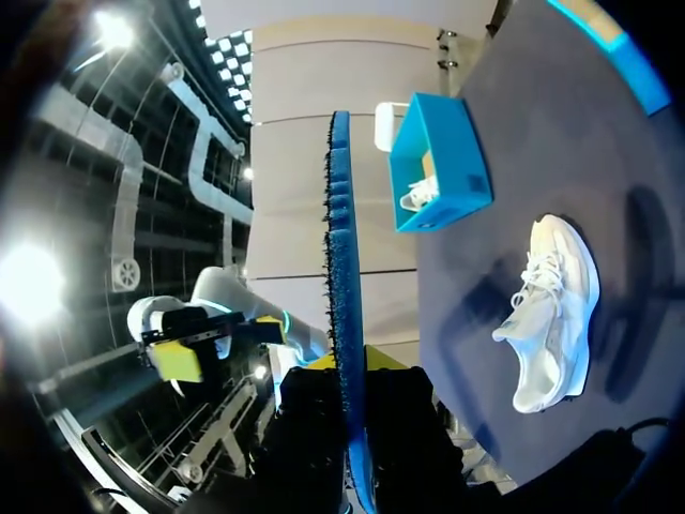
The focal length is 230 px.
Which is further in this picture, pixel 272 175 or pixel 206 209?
pixel 206 209

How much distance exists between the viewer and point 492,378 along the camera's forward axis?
420mm

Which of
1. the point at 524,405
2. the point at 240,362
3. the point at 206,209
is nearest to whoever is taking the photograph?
the point at 524,405

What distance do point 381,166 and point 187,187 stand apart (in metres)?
4.85

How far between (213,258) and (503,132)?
6507 mm

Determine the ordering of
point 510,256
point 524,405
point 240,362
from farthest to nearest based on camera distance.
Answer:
point 240,362 > point 510,256 > point 524,405

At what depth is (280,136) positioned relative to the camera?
67.28 inches

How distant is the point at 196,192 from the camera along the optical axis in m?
4.33

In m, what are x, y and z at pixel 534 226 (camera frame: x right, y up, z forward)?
(0.261, 0.055, 0.255)

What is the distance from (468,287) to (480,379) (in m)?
0.26

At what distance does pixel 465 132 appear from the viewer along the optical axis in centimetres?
42.9

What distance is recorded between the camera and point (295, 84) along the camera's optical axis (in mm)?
1489

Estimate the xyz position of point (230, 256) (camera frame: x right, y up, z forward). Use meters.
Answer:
(-3.672, 0.202, 5.787)

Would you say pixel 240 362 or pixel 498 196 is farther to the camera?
pixel 240 362

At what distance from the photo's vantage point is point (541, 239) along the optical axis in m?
0.24

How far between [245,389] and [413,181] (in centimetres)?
795.7

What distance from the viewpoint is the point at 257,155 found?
1.73m

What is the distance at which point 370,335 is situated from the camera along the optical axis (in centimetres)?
199.9

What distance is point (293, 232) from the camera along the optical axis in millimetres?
1823

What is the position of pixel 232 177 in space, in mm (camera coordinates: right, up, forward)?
(-3700, 2554, 5594)

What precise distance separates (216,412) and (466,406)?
719.1 centimetres

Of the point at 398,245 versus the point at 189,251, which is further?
the point at 189,251

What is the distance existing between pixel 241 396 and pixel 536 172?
8.14m
